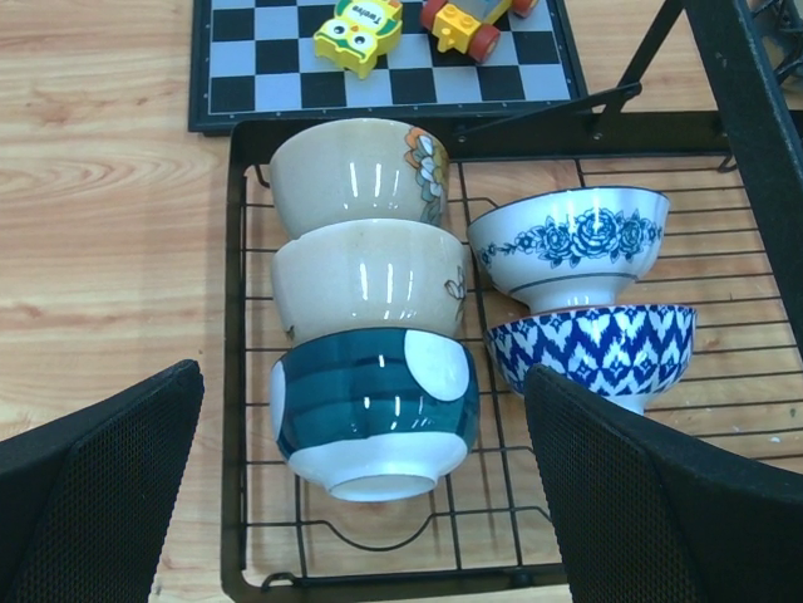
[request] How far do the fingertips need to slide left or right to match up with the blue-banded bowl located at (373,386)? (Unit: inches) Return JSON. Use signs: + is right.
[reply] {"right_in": 0.2}
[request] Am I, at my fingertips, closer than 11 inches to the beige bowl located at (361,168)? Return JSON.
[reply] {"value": true}
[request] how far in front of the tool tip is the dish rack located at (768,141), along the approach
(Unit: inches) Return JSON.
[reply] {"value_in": 2.0}
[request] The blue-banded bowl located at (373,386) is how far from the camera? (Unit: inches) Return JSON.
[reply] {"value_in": 9.8}
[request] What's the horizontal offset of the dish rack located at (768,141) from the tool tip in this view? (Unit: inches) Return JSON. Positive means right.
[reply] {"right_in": 4.4}
